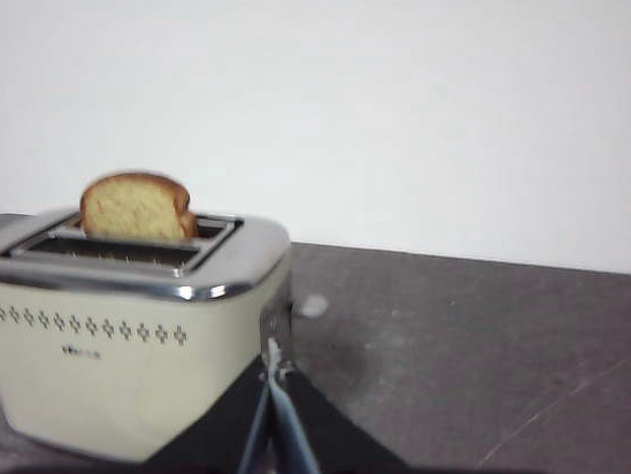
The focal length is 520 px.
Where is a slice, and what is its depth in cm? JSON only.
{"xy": [138, 206], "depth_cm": 43.8}
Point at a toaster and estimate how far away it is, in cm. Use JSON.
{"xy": [127, 338], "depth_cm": 36.1}
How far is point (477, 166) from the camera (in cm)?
71.9
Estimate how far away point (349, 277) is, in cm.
74.5
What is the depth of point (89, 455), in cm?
43.1
